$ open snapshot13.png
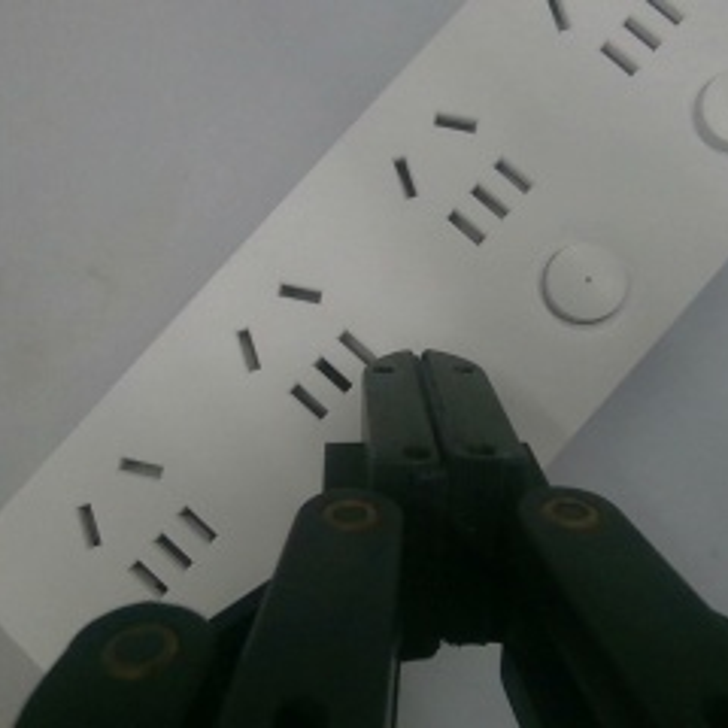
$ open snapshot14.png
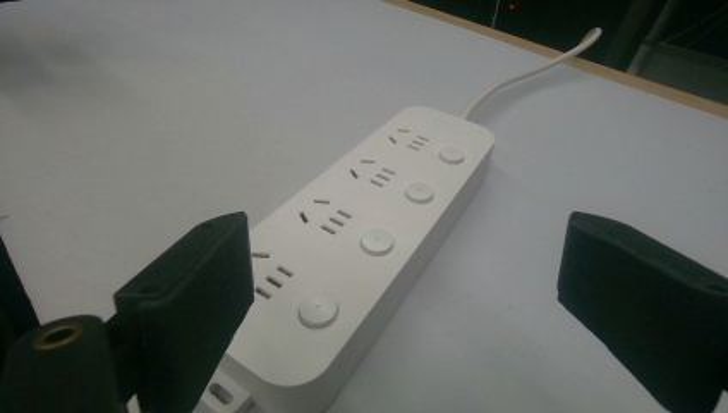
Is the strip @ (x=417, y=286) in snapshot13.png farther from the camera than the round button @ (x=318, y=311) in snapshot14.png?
no
